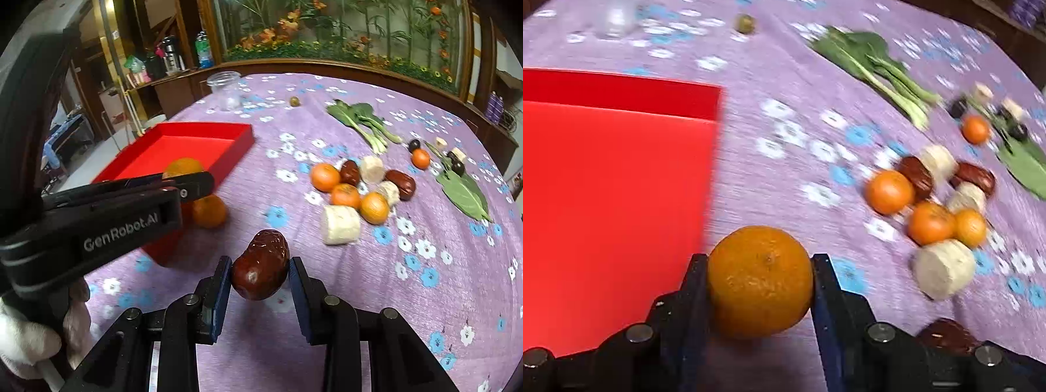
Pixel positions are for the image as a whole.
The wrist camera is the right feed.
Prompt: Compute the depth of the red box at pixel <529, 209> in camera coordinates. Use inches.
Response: 7.7 inches

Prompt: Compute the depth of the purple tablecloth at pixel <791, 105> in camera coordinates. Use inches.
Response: 12.7 inches

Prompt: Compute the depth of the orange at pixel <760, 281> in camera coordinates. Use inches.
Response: 3.9 inches

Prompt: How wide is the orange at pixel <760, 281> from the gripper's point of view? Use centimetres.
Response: 3.3 centimetres

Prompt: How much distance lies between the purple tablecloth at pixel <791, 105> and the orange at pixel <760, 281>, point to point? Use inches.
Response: 9.5 inches

